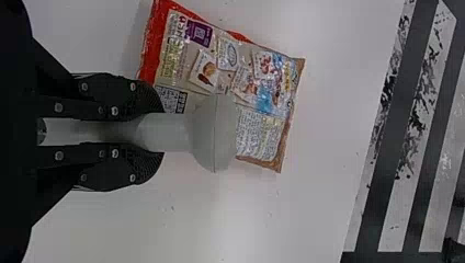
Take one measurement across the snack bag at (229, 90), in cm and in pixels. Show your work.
Real span ≈ 20.6 cm
Edge pixels: (142, 52), (291, 118)
Span in the image = √((291 - 142)² + (118 - 52)²) = 163 px
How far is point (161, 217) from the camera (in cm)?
29.7
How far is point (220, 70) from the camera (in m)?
0.276
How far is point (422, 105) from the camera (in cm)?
211.1
